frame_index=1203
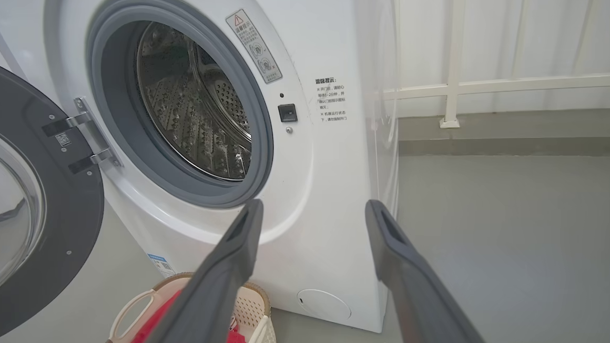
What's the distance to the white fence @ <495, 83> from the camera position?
34.3 inches.

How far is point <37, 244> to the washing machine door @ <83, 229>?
2.7 inches.

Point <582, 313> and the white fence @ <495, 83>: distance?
28.5 inches.

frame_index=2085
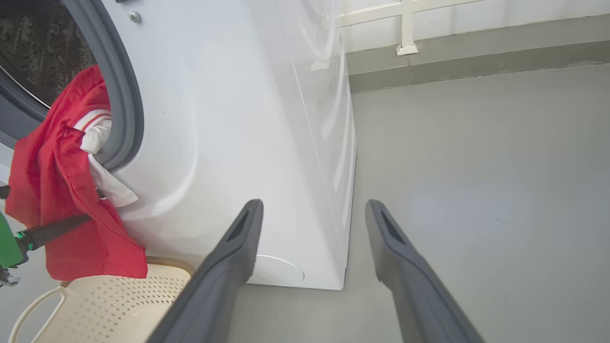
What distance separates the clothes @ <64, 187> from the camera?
12.9 inches.

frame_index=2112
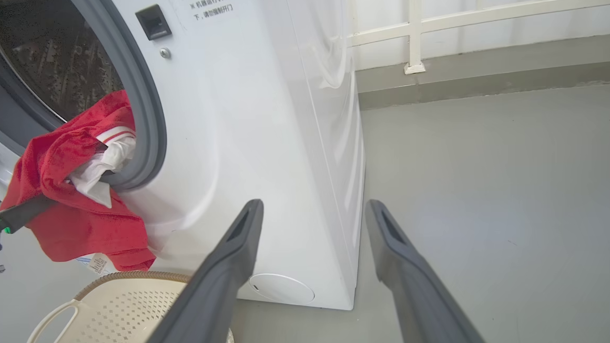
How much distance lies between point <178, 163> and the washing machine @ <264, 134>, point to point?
5.4 inches.

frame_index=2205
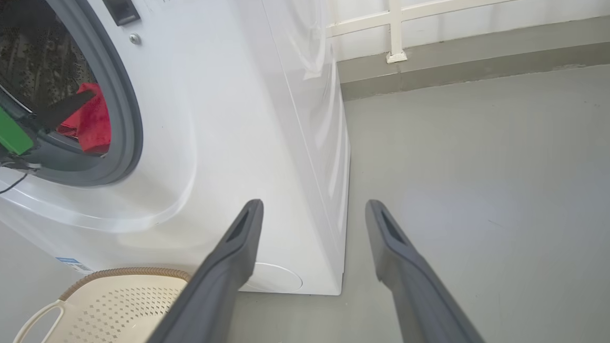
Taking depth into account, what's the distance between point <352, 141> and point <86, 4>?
25.5 inches.

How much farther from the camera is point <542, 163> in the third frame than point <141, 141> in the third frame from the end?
10.9 inches.

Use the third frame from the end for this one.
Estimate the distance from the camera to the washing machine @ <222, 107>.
8.2 inches.

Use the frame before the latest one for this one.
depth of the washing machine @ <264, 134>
8.5 inches.

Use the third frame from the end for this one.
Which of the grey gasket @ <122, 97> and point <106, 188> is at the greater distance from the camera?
Point <106, 188>.

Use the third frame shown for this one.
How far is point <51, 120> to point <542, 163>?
37.7 inches.

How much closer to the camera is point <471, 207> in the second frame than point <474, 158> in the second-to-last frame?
5.3 inches.

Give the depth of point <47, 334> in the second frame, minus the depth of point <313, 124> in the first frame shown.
4.0 inches.

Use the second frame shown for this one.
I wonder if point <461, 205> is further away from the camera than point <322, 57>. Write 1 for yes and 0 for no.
1

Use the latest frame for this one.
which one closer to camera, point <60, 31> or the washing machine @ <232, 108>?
The washing machine @ <232, 108>.

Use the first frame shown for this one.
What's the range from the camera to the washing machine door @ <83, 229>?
18.5 inches.

